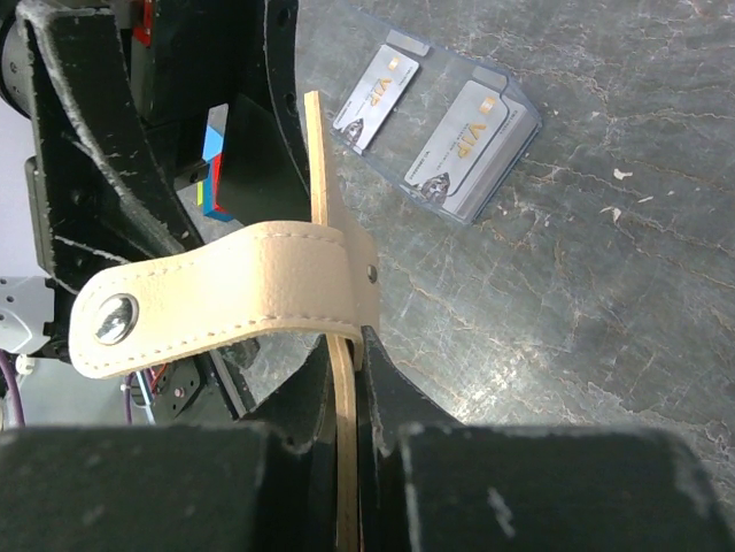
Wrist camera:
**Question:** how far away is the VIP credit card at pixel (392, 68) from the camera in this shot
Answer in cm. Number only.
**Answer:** 44

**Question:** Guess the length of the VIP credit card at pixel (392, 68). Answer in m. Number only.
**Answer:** 0.09

